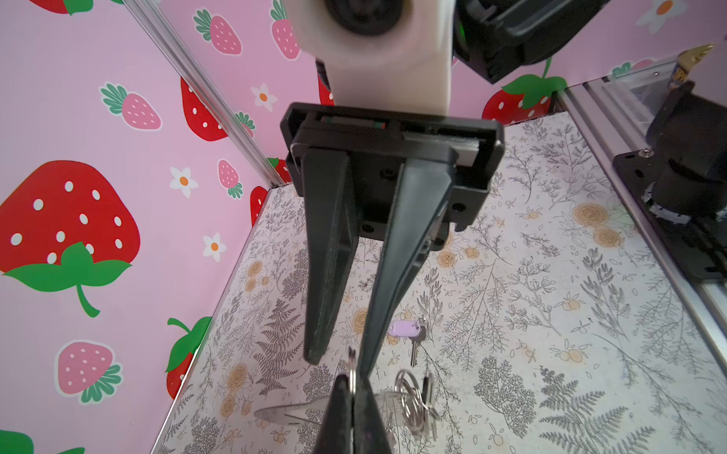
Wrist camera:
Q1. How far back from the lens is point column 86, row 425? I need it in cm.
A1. Somewhere near 36cm.

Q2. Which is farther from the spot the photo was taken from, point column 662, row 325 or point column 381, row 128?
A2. The farther one is point column 662, row 325.

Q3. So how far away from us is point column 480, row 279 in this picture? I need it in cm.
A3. 39cm from the camera.

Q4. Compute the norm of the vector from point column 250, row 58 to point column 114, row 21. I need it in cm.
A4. Roughly 23cm.

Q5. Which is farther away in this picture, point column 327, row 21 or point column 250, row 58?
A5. It's point column 250, row 58.

